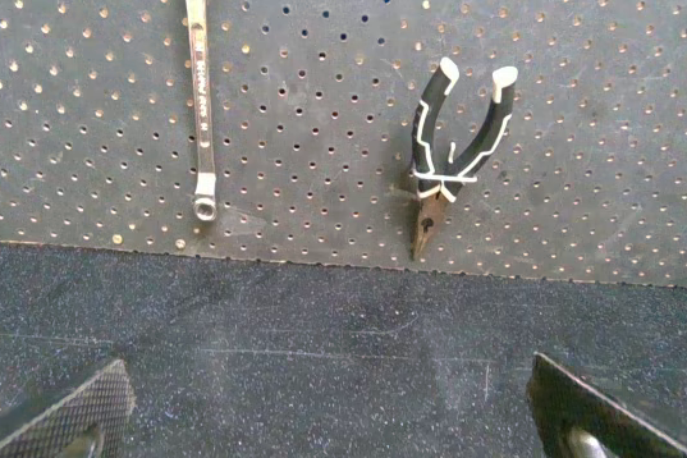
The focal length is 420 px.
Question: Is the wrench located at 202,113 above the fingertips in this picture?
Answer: Yes.

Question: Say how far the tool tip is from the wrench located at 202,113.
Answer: 24.0 cm.

